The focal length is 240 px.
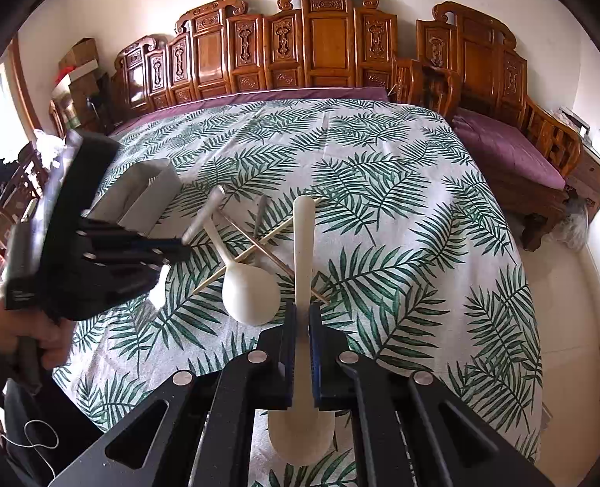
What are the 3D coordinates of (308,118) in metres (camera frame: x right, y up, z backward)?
(0.019, 0.287, -0.496)

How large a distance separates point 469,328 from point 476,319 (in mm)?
14

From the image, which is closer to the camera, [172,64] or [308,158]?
[308,158]

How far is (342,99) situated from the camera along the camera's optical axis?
0.563m

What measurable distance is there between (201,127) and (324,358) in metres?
0.636

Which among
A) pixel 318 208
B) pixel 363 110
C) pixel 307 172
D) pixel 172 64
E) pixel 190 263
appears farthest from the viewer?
pixel 172 64

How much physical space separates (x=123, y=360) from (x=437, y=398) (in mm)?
281

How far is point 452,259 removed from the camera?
233 mm

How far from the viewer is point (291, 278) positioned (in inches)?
9.42

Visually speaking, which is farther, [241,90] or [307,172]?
[241,90]

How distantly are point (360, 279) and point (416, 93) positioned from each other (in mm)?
656

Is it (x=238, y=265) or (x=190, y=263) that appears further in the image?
(x=190, y=263)

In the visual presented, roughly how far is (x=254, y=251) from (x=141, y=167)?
30.1 cm

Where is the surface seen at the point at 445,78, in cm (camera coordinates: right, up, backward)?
(46.6, 54.0, -52.9)

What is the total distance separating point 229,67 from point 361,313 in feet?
4.801

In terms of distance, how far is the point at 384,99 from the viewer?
862 mm

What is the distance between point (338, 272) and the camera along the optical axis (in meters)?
0.239

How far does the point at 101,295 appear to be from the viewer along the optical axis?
0.328 feet

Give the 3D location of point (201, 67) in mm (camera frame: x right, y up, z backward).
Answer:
(-606, 1085, -1088)

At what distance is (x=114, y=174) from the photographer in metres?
0.467

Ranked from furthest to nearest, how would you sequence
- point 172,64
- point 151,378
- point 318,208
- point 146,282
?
point 172,64 > point 318,208 > point 151,378 > point 146,282

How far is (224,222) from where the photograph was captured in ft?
0.984

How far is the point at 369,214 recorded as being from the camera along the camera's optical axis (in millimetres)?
285
